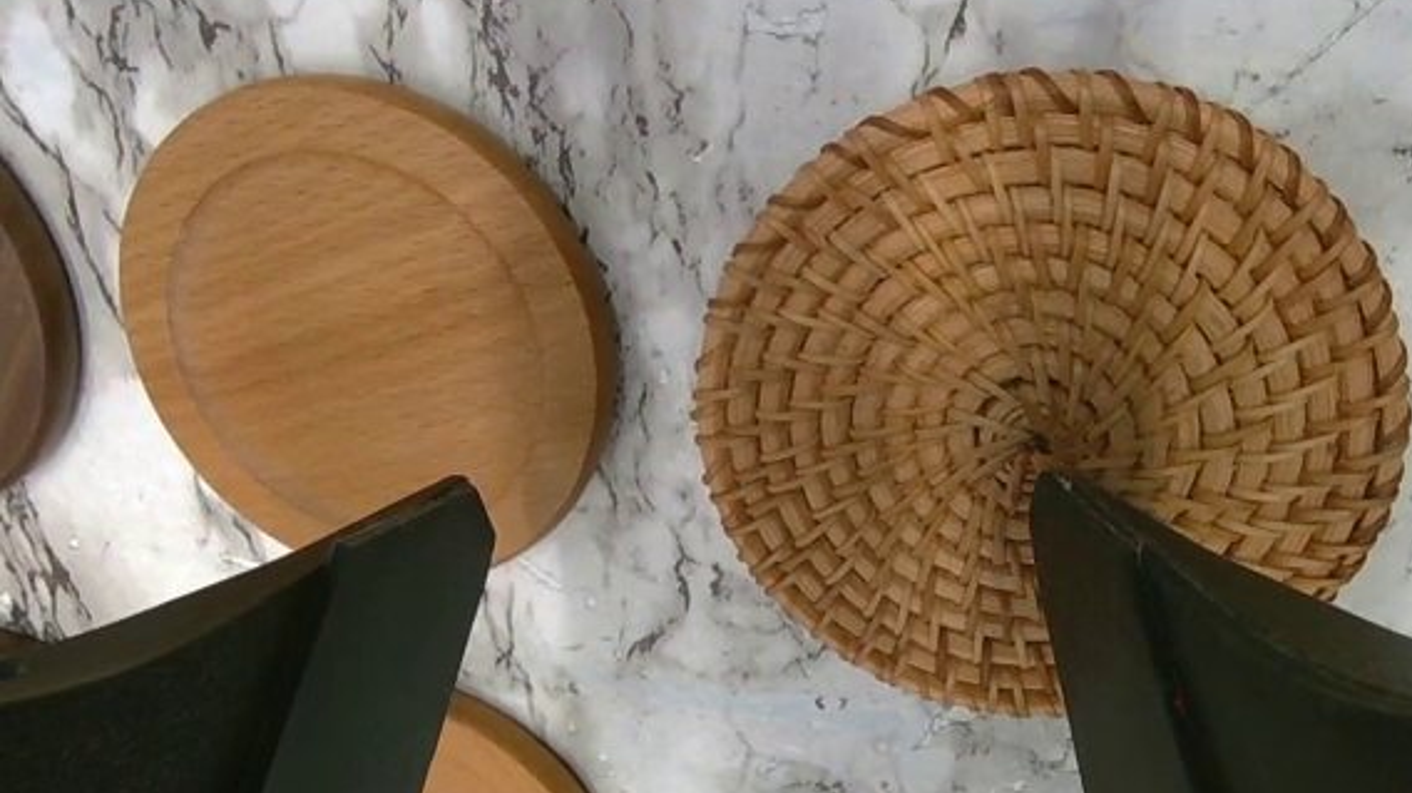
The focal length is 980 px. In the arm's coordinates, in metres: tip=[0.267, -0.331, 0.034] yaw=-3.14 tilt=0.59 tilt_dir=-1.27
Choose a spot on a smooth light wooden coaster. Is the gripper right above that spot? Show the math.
Smooth light wooden coaster: pixel (361, 299)
Spot straight below the gripper: (774, 466)
Error right in the picture ~ -0.070 m
Error up in the picture ~ 0.026 m
Picture right, in the arm's axes = (cos(yaw), sin(yaw)) = (cos(-3.14), sin(-3.14)) = (-1.000, -0.002)
Picture up, in the arm's axes = (-sin(yaw), cos(yaw)) = (0.002, -1.000)
Move = error right * picture right + error up * picture up = -0.070 * (-1.000, -0.002) + 0.026 * (0.002, -1.000) = (0.070, -0.026) m
Target = tip + move = (0.267, -0.331) + (0.070, -0.026) = (0.337, -0.357) m
Distance to move = sqrt(0.070**2 + (-0.026)**2) = 0.075 m
Lined up (within 0.02 m)? 0.075 >= 0.02, so no
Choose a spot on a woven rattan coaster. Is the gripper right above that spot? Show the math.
Woven rattan coaster: pixel (1035, 274)
Spot straight below the gripper: (774, 466)
Error right in the picture ~ 0.039 m
Error up in the picture ~ 0.033 m
Picture right, in the arm's axes = (cos(yaw), sin(yaw)) = (cos(-3.14), sin(-3.14)) = (-1.000, -0.002)
Picture up, in the arm's axes = (-sin(yaw), cos(yaw)) = (0.002, -1.000)
Move = error right * picture right + error up * picture up = 0.039 * (-1.000, -0.002) + 0.033 * (0.002, -1.000) = (-0.039, -0.033) m
Target = tip + move = (0.267, -0.331) + (-0.039, -0.033) = (0.228, -0.364) m
Distance to move = sqrt((-0.039)**2 + (-0.033)**2) = 0.051 m
Lined up (within 0.02 m)? 0.051 >= 0.02, so no
